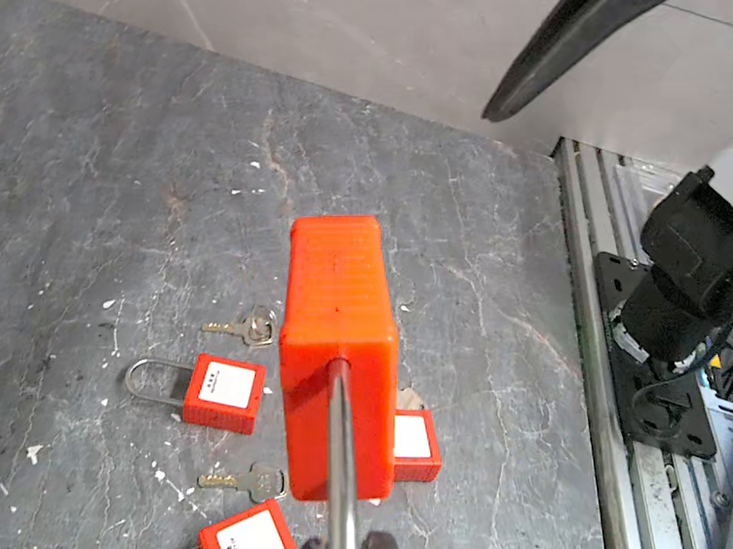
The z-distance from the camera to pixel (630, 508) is 417 mm.
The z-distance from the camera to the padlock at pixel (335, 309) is 108 mm.
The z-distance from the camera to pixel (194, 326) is 430 mm.
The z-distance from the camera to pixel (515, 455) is 423 mm.
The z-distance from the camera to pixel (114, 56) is 650 mm.
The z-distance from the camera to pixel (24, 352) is 383 mm.
